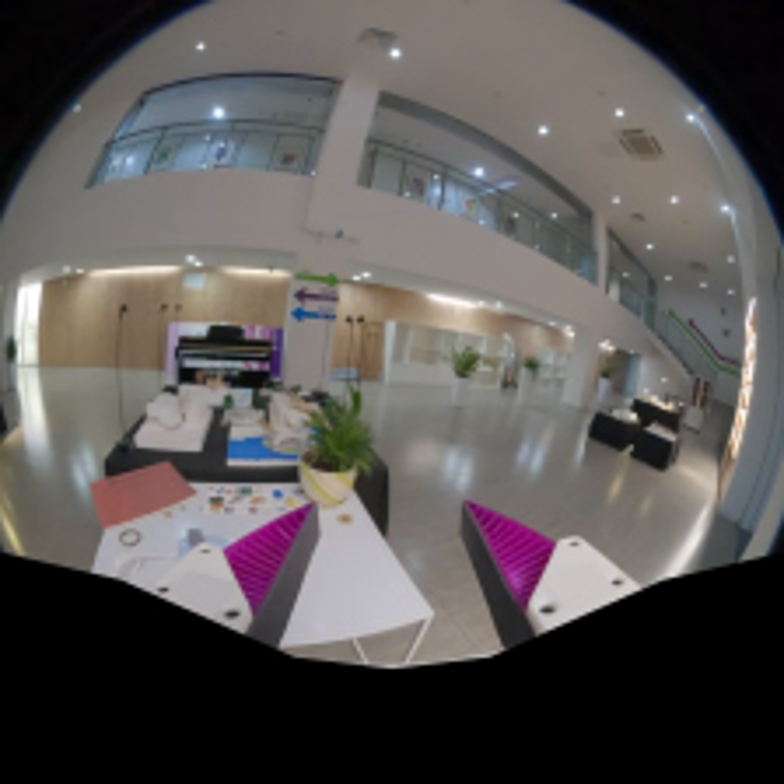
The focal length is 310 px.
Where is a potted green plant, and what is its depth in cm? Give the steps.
Location: (337, 449)
Edge pixels: (321, 411), (349, 494)
Size in the image = √((349 - 321)² + (494 - 411)²) = 88 px
True size ≈ 26.1 cm
Distance from the camera = focal length · true size / size in the image = 310 · 26.1 / 88 = 91.9 cm
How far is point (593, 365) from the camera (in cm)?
655.8
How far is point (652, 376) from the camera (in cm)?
763.9
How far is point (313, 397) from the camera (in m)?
2.12
